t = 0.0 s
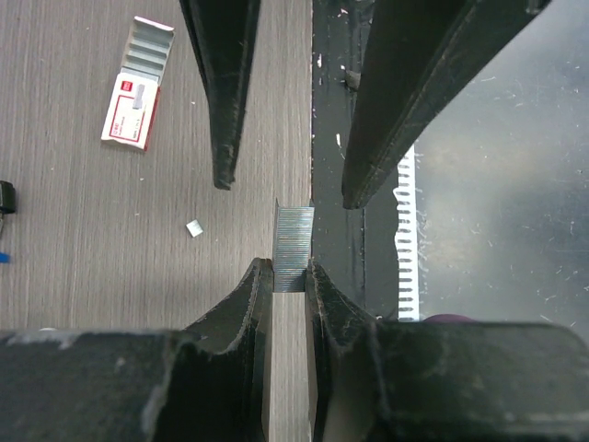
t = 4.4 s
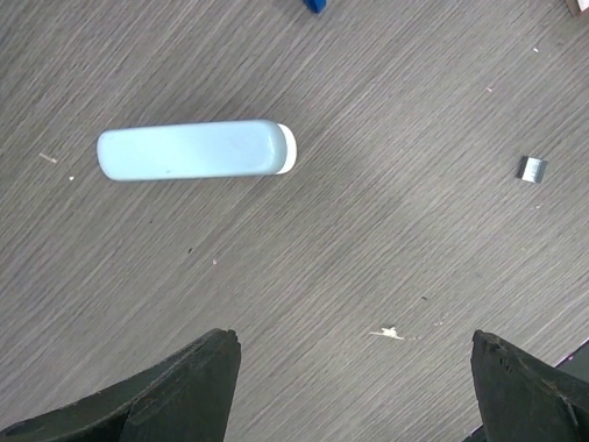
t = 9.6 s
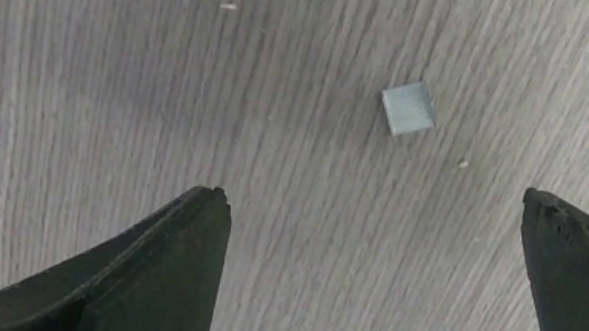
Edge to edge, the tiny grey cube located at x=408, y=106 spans 0.013 meters.
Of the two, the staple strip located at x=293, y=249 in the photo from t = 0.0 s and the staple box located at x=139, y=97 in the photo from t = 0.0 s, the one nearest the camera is the staple strip.
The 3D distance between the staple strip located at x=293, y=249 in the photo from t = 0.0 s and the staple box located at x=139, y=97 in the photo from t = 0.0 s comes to 0.297 meters.
